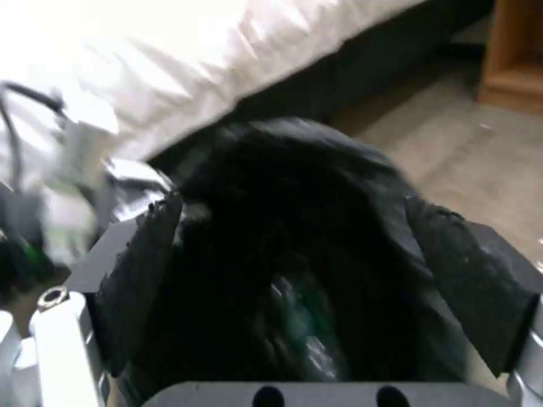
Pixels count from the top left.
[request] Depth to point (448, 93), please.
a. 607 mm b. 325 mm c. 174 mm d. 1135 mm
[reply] d
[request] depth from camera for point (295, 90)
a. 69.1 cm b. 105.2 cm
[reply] a
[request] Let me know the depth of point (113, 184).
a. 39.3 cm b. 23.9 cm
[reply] b
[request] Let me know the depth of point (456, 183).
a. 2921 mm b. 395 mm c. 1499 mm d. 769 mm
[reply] d
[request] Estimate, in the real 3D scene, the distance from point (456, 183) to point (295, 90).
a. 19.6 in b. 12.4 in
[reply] a
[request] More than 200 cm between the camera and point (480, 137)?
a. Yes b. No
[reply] b
